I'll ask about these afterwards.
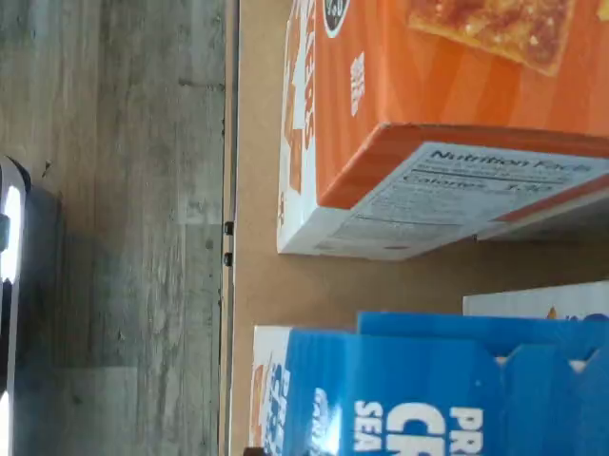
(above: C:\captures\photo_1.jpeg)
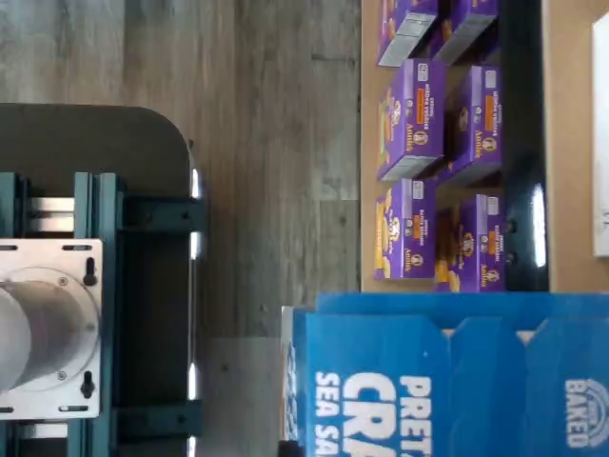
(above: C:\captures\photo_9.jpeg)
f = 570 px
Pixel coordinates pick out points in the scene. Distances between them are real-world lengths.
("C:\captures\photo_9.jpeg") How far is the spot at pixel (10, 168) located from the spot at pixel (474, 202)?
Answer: 23.6 in
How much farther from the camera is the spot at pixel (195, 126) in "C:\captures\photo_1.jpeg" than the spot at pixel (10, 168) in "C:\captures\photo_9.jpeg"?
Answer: 15.2 in
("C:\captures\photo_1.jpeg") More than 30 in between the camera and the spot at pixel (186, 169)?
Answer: Yes
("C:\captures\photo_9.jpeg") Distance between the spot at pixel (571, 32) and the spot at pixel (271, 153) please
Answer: 29.4 in
